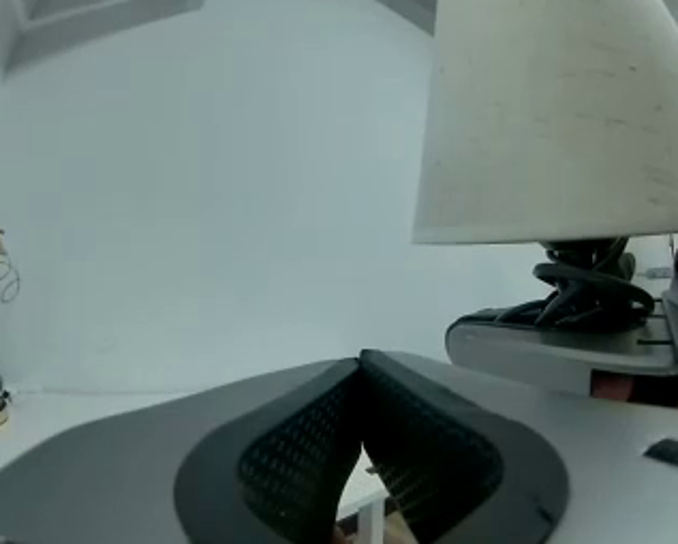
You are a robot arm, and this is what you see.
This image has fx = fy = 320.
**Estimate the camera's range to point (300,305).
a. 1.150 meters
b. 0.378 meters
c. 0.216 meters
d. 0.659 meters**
a. 1.150 meters

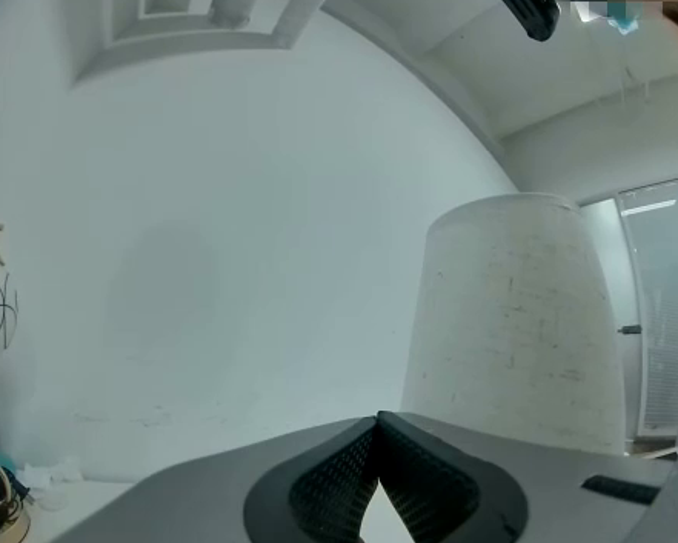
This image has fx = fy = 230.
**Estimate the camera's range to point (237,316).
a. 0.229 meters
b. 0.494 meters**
b. 0.494 meters

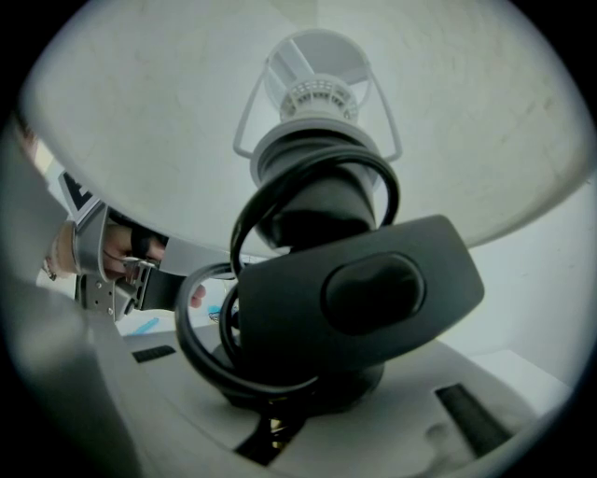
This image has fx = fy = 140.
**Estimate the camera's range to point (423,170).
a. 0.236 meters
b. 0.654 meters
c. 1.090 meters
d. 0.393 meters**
d. 0.393 meters

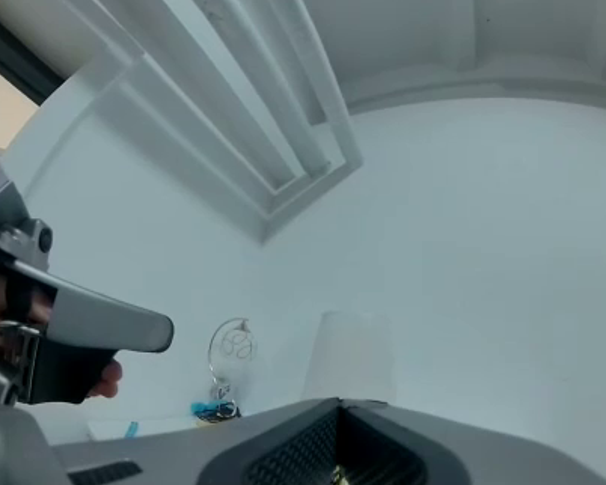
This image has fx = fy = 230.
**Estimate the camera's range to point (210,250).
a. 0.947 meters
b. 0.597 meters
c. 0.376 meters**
a. 0.947 meters

